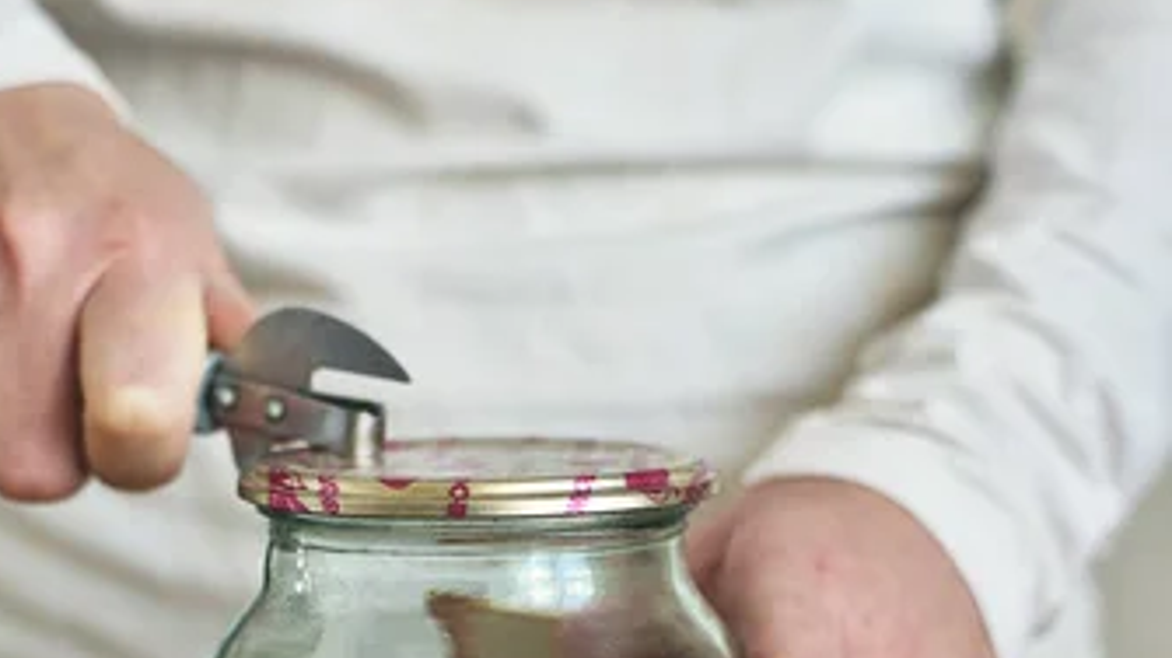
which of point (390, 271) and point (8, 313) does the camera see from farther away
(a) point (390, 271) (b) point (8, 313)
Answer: a
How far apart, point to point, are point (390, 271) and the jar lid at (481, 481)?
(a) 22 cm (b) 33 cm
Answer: b
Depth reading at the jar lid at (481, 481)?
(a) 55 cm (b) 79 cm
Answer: b
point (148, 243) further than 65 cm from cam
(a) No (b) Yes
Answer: b
